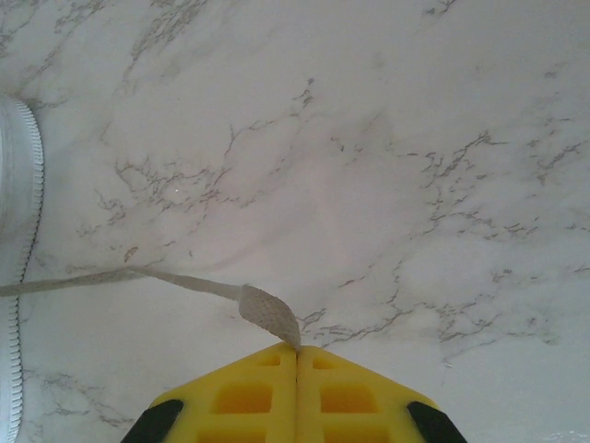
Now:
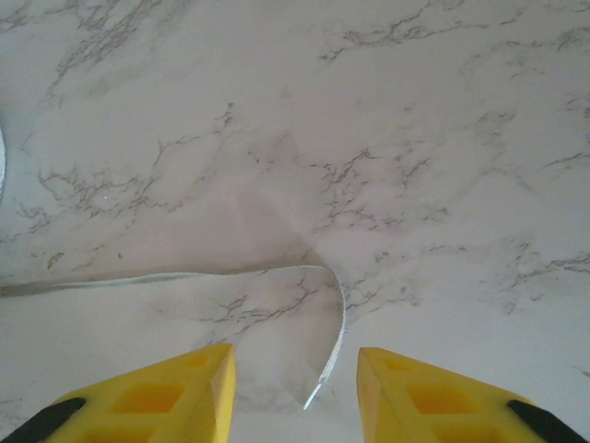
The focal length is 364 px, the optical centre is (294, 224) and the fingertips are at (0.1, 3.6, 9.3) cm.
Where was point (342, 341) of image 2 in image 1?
[442, 377]
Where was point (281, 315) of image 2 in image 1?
[366, 336]
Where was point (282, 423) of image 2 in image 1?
out of view
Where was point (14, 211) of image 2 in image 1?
[95, 203]
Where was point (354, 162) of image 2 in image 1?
[468, 150]
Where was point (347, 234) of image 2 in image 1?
[454, 244]
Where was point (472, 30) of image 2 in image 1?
out of view
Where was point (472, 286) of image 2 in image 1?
out of view
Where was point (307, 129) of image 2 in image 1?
[405, 108]
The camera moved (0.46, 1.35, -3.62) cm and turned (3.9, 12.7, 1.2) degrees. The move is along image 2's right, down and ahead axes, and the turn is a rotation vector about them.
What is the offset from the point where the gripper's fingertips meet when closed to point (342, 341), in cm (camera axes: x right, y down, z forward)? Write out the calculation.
In image 1: (442, 377)
Lens distortion: small
Corrected for the turn = (442, 377) rotated by (-3.9, -12.7, -1.2) degrees = (361, 394)
Parallax in y = 394 - 341 = 53 px
Pixels from centre = 394 - 224 = 170 px
Depth = (focal length × move down - pixels from centre × move ahead) / parallax = (364 × 1.35 - 170 × (-3.62)) / 53 = (491.4 - (-615.4)) / 53 = 1106.8 / 53 = 20.9 cm
Right of the camera = (x - centre x) × depth / focal length = (342 - 294) × 20.9 / 364 = 2.8 cm
Down from the camera = (y - centre y) × depth / focal length = (341 - 224) × 20.9 / 364 = 6.7 cm
From the fingertips = (right, down, depth) - fingertips = (2.8, 6.7, 20.9) - (0.1, 3.6, 9.3) = (2.7, 3.1, 11.6) cm
Between the fingers? no
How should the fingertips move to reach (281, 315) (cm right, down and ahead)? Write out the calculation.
In image 1: (366, 336)
Lens distortion: small
Corrected for the turn = (366, 336) rotated by (-3.9, -12.7, -1.2) degrees = (288, 361)
Parallax in y = 361 - 315 = 46 px
Pixels from centre = 361 - 224 = 137 px
Depth = (focal length × move down - pixels from centre × move ahead) / parallax = (364 × 1.35 - 137 × (-3.62)) / 46 = (491.4 - (-495.94)) / 46 = 987.34 / 46 = 21.5 cm
Right of the camera = (x - centre x) × depth / focal length = (281 - 294) × 21.5 / 364 = -0.8 cm
Down from the camera = (y - centre y) × depth / focal length = (315 - 224) × 21.5 / 364 = 5.4 cm
From the fingertips = (right, down, depth) - fingertips = (-0.8, 5.4, 21.5) - (0.1, 3.6, 9.3) = (-0.9, 1.8, 12.2) cm
Between the fingers? no
